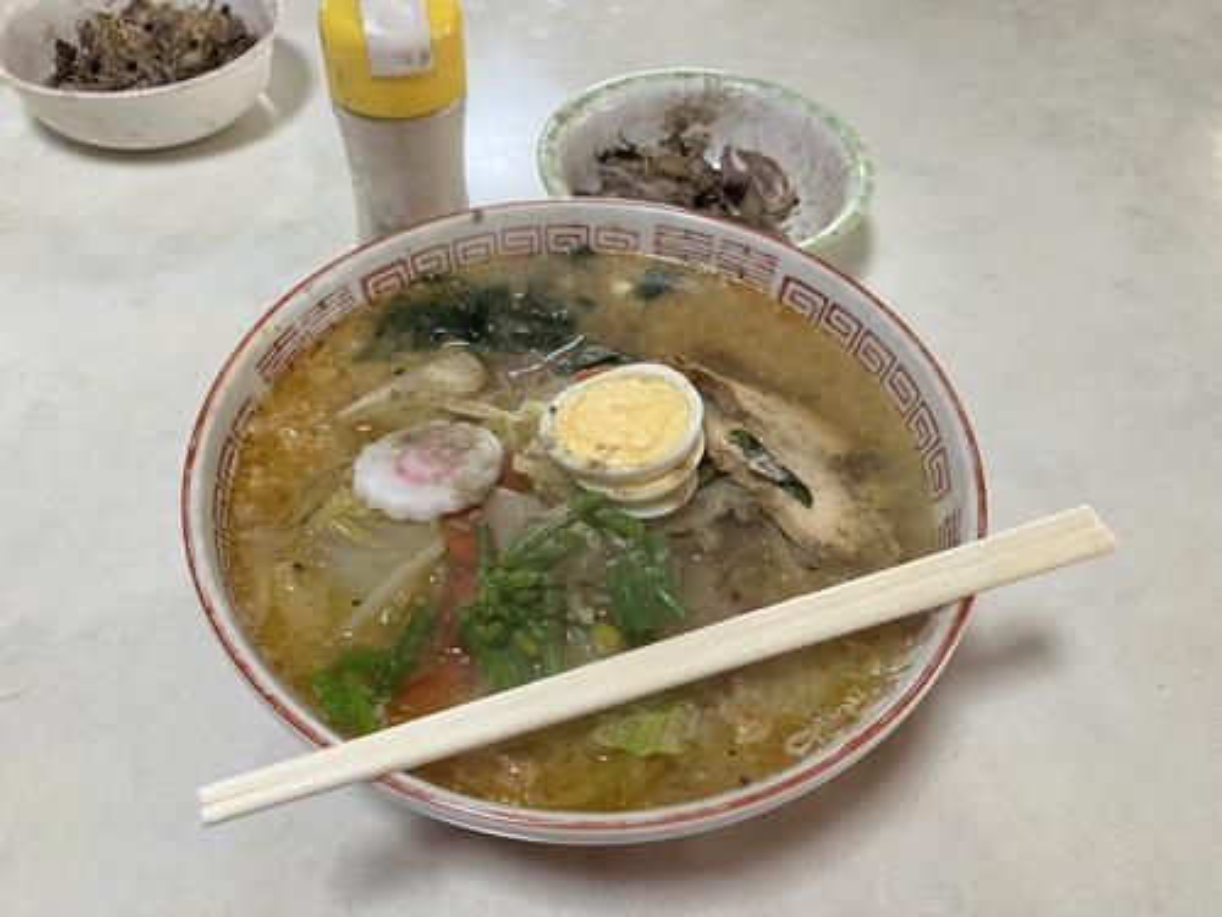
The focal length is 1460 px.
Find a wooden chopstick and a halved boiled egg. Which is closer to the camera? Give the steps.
Wooden chopstick: at (675, 661), depth ≈ 32.3 cm
Halved boiled egg: at (629, 436), depth ≈ 36.4 cm
Depths: 32.3 < 36.4
Closer to the camera: wooden chopstick
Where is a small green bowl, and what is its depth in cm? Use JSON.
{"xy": [722, 123], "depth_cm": 52.7}
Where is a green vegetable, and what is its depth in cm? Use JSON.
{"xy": [538, 592], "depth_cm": 34.6}
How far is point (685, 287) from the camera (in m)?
0.431
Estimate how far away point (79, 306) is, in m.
0.477
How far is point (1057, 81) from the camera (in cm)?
59.7
